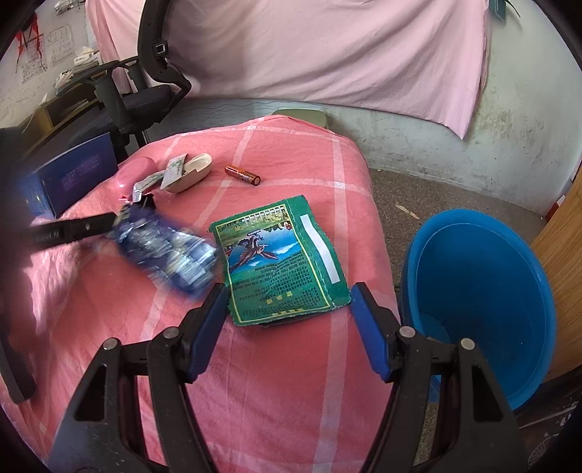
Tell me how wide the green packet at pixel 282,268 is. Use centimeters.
About 6.5 cm.
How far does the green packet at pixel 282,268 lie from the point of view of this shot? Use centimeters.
About 12.2 cm.
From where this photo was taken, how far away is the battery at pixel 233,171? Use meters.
About 0.204 m.
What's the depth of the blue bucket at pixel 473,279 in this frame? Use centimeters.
About 27.0 cm.
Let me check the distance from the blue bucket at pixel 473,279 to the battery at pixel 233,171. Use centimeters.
About 39.5 cm.
